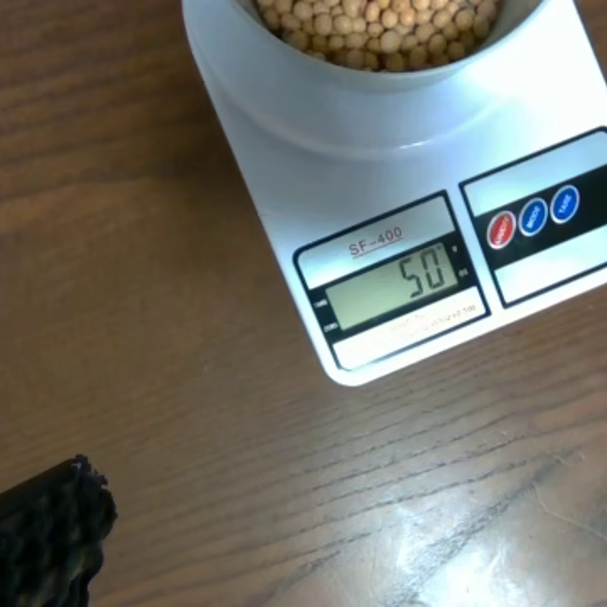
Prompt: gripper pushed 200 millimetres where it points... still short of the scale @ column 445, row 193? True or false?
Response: false

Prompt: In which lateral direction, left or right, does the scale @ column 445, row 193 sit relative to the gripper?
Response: right

